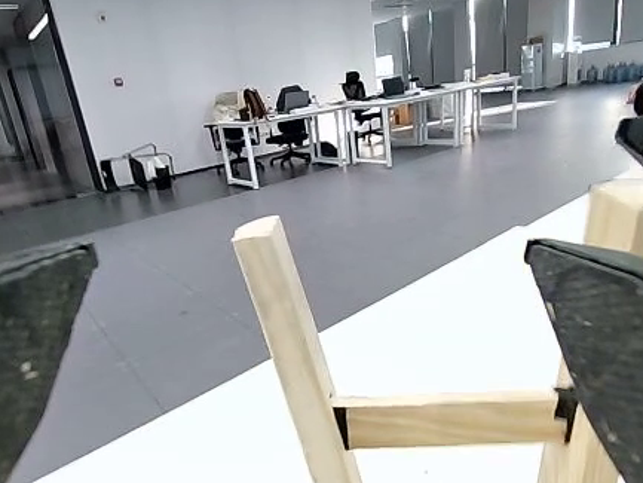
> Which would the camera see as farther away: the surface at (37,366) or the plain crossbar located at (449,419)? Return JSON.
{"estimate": "plain crossbar located at (449,419)"}
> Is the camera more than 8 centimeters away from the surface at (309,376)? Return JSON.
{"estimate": true}
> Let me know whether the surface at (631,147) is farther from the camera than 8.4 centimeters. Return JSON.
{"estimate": true}
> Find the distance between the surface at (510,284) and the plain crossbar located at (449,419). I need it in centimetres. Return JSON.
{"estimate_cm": 53}
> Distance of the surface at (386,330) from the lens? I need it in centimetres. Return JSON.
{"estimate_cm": 59}
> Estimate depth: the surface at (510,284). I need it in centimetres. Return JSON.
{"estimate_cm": 67}
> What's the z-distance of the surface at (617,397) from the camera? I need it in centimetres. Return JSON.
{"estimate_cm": 7}
